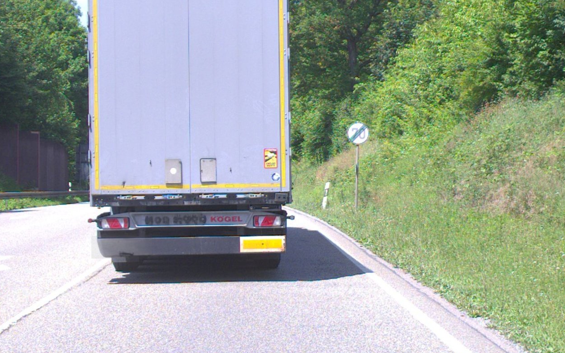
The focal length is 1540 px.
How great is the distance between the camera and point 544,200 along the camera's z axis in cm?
2626

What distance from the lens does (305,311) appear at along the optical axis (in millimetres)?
15399

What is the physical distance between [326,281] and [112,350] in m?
7.26

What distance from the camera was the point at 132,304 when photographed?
16.5 meters

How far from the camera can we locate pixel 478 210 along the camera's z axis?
1186 inches

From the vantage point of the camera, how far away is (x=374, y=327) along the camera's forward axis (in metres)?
14.0

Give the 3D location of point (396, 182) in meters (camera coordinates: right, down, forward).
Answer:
(3.30, 0.17, 44.54)

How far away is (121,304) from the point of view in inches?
650

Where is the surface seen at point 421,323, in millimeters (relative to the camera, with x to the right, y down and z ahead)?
(1255, 1323, 13960)

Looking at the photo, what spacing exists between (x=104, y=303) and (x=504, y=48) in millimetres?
24837

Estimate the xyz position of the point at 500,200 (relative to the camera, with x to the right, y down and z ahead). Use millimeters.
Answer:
(4158, 461, 29439)

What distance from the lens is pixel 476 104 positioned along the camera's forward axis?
4373 centimetres

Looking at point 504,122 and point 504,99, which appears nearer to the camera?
point 504,122

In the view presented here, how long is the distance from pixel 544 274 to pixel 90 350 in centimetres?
876

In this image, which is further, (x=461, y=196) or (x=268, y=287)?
(x=461, y=196)

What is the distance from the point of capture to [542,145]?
29.7m

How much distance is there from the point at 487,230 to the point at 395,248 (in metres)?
2.28

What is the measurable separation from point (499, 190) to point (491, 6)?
60.3 feet

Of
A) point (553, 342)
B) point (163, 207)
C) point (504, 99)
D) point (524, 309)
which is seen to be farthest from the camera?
point (504, 99)

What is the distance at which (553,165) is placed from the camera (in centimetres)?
2735

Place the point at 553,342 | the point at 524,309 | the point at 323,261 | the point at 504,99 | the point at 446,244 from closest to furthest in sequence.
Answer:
the point at 553,342 < the point at 524,309 < the point at 323,261 < the point at 446,244 < the point at 504,99

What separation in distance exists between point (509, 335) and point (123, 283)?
7333 millimetres

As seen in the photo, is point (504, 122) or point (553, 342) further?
point (504, 122)
